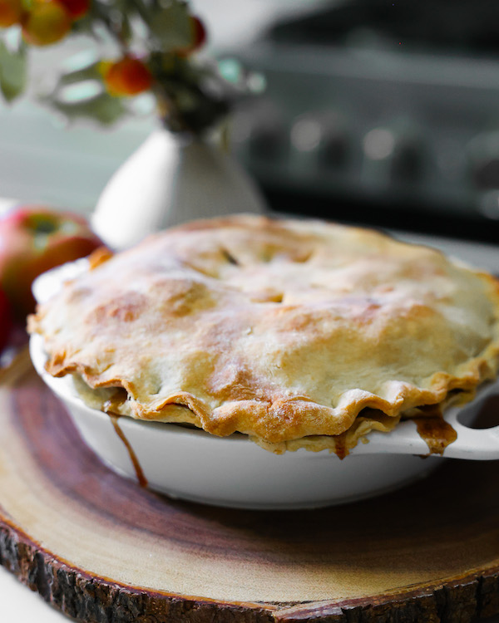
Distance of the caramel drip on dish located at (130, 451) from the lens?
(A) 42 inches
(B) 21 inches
B
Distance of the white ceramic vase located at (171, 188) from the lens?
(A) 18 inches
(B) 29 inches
B
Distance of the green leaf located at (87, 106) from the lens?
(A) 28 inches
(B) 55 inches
A
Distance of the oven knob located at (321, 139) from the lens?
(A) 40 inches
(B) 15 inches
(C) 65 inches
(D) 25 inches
A
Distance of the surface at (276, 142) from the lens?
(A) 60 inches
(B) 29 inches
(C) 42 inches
C
